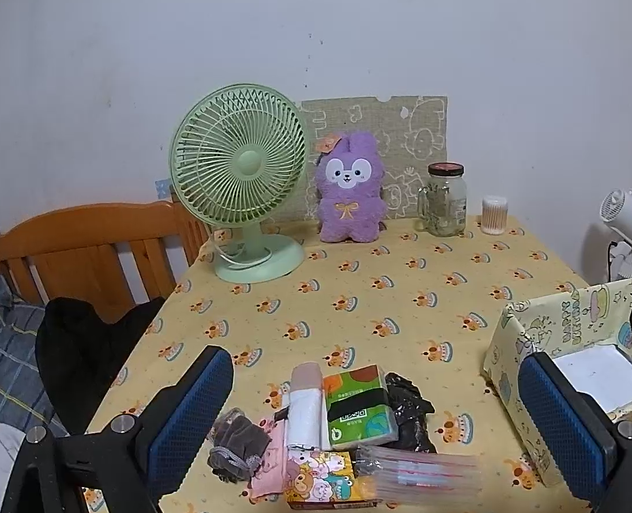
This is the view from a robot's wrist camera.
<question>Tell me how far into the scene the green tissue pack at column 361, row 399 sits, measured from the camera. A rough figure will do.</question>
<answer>289 mm.</answer>
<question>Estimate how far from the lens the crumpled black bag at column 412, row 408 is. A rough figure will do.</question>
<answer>288 mm.</answer>
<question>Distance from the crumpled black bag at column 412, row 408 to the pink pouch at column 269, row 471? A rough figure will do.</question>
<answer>138 mm.</answer>
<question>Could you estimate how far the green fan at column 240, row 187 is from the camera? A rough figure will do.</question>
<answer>501 mm.</answer>
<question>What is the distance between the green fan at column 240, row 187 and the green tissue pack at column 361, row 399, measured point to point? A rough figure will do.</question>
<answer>342 mm.</answer>
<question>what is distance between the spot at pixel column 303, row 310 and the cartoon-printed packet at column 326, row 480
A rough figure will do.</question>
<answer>290 mm.</answer>
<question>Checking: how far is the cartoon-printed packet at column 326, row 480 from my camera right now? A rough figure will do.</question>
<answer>247 mm.</answer>
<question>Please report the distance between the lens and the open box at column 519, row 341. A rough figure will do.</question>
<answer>263 mm.</answer>
